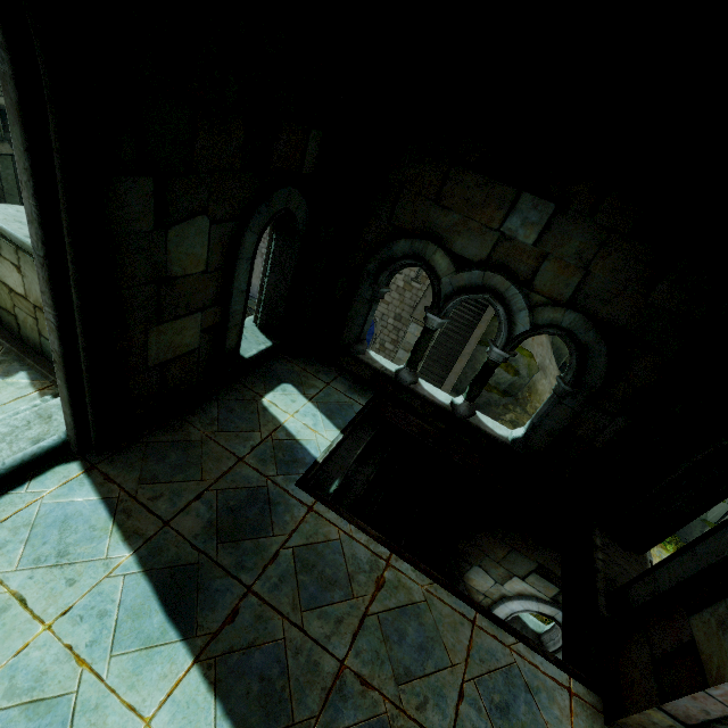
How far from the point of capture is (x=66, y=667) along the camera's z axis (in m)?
2.37

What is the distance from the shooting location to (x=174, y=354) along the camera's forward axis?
378cm

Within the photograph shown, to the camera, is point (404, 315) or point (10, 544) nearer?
point (10, 544)

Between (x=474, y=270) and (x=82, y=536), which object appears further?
(x=474, y=270)

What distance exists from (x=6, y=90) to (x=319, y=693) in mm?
4212

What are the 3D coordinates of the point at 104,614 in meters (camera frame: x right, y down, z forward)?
(-1.88, 1.81, 2.63)

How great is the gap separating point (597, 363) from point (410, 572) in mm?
3179

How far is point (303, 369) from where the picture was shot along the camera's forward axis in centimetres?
564

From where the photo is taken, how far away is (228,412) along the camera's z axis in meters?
4.48

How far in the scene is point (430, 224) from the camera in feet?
14.8

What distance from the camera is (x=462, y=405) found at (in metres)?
5.31

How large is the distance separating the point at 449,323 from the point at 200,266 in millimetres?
19964

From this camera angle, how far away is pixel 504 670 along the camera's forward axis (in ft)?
10.5

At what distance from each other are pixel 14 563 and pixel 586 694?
484cm

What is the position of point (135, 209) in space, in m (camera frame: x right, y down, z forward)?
(-1.66, -1.12, 2.64)

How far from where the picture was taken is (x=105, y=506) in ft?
10.5

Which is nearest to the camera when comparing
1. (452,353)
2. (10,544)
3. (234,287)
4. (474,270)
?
(10,544)

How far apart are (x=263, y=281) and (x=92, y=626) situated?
13.0ft

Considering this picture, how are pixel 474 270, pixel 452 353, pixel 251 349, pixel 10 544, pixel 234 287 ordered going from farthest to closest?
pixel 452 353
pixel 251 349
pixel 474 270
pixel 234 287
pixel 10 544

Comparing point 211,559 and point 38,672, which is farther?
point 211,559

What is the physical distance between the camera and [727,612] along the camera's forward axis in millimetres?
2676

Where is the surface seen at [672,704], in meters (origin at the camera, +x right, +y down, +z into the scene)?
(2.30, 2.54, 2.71)

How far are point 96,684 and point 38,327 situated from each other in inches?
151
